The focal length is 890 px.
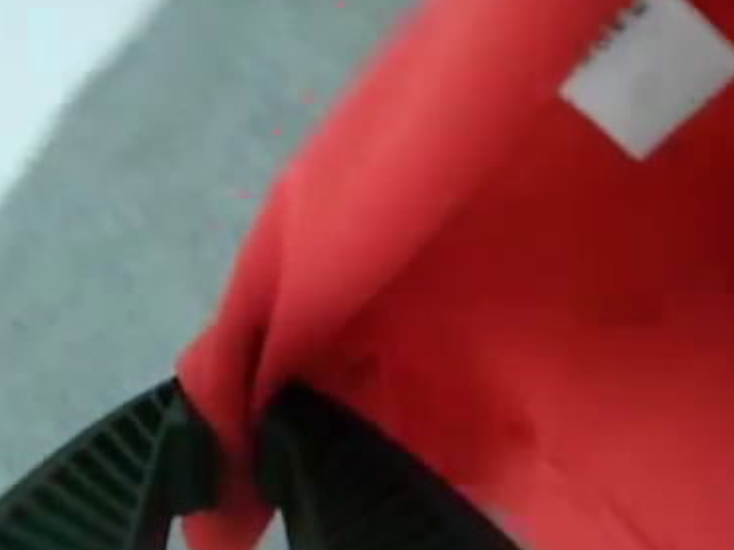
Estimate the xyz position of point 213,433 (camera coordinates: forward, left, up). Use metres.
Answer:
(0.123, 0.021, -0.022)

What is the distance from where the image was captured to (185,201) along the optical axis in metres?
0.31

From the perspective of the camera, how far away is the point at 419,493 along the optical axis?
10.3cm

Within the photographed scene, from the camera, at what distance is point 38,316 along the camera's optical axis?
343mm

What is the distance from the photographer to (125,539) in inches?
3.71

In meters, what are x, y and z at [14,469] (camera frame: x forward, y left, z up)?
(0.338, 0.136, -0.075)

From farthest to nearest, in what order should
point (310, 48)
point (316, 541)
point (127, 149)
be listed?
point (127, 149), point (310, 48), point (316, 541)

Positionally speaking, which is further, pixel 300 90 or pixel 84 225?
pixel 84 225

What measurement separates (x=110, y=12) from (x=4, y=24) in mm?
41

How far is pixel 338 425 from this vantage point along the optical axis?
0.12 metres

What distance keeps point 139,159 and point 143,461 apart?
9.22 inches

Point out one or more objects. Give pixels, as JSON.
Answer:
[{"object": "white tag", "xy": [653, 64]}]

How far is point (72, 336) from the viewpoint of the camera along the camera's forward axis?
1.089ft

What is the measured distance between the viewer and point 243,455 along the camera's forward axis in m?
0.13

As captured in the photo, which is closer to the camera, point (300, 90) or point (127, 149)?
point (300, 90)

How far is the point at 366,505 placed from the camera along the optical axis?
0.10m

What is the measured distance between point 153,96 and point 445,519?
0.26 meters

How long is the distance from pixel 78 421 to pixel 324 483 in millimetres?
242
